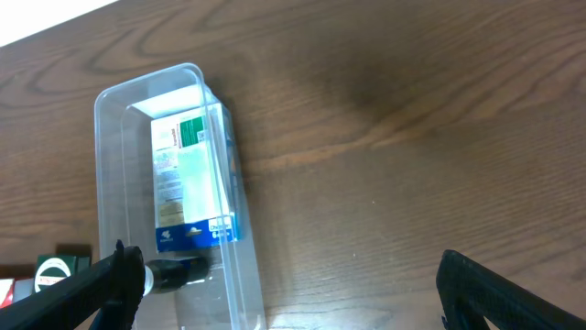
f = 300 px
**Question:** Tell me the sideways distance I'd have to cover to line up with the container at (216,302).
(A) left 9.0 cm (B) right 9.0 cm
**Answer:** (A)

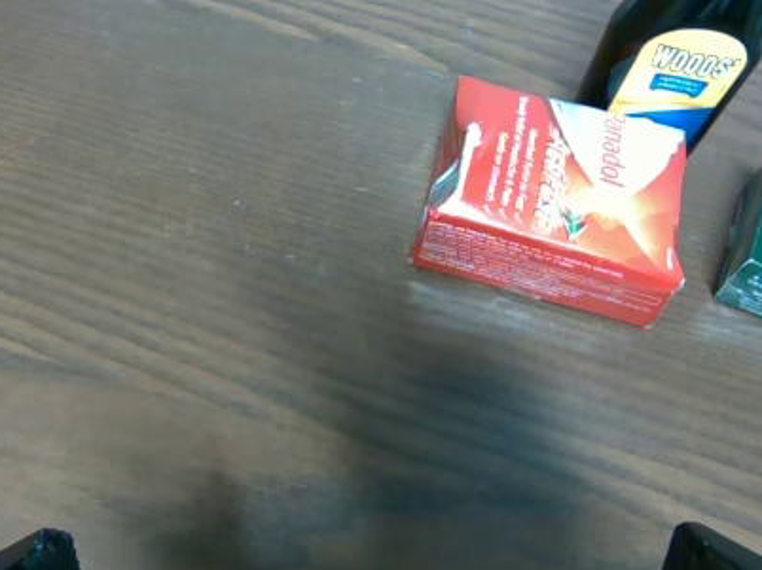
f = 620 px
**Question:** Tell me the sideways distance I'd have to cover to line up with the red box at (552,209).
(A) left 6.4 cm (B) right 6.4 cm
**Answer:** (B)

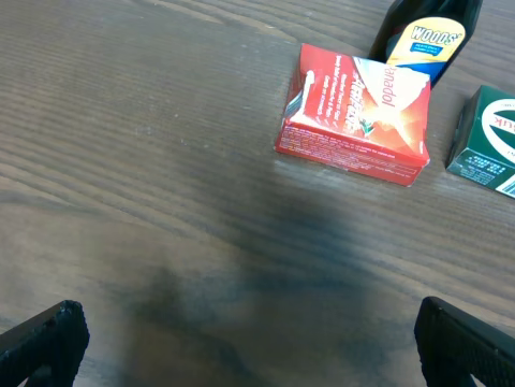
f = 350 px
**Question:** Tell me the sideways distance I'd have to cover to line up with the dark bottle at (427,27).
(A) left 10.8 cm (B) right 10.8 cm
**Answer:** (B)

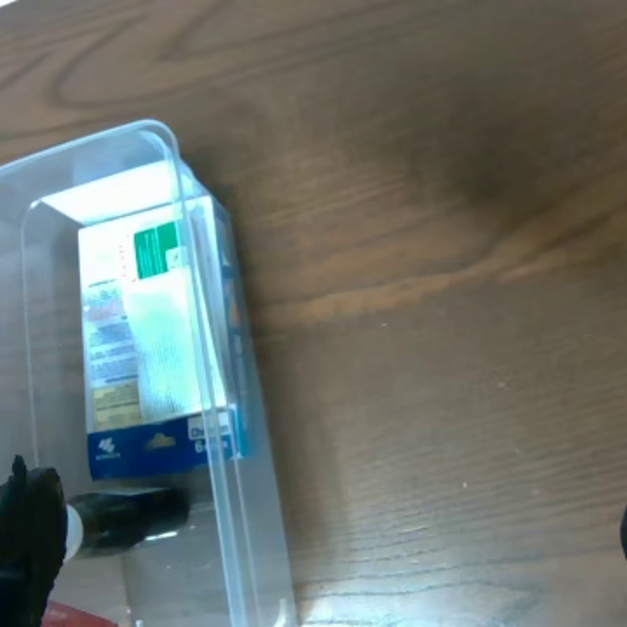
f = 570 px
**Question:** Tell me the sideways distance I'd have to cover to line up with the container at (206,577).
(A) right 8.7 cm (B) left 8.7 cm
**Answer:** (B)

